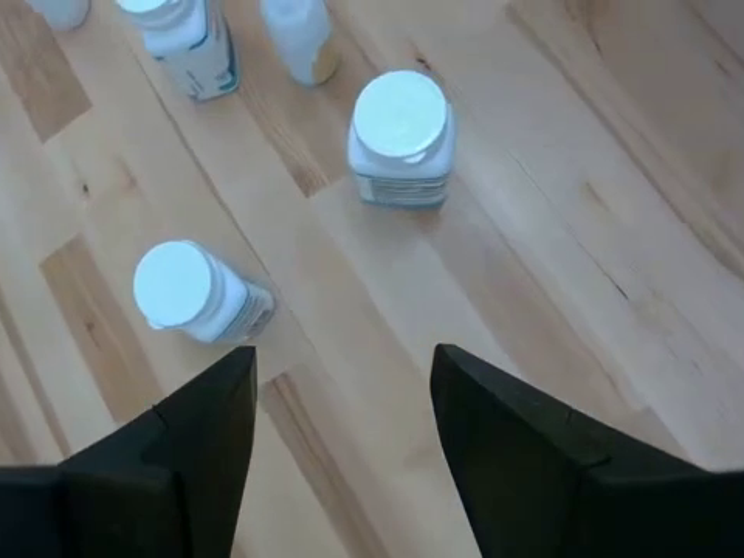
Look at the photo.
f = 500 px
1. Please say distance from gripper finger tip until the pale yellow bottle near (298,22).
21.1 cm.
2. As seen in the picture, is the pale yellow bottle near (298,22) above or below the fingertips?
Above.
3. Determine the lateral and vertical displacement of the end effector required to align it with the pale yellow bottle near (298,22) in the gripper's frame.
Left: 1.2 cm and up: 9.1 cm.
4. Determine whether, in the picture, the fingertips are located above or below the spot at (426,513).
Above.
